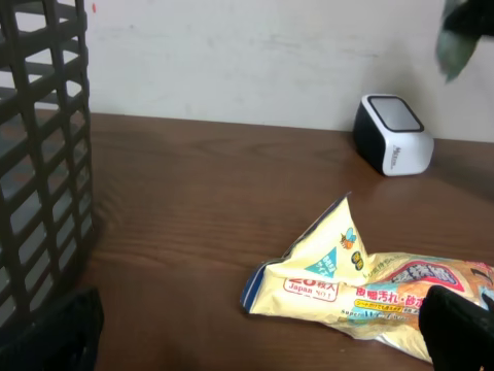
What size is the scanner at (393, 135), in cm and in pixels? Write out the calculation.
True span ≈ 11.8 cm
Endpoints: (352, 135), (430, 135)
Span in pixels = 430 - 352 = 78 px
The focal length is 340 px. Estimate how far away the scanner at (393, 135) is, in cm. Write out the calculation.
Distance = focal length * true span / span in pixels = 340 * 11.8 / 78 = 51.4 cm
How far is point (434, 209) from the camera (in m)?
0.443
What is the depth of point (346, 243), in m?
0.282
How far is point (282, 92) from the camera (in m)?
0.583
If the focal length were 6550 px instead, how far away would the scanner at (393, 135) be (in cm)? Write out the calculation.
Distance = focal length * true span / span in pixels = 6550 * 11.8 / 78 = 990.9 cm
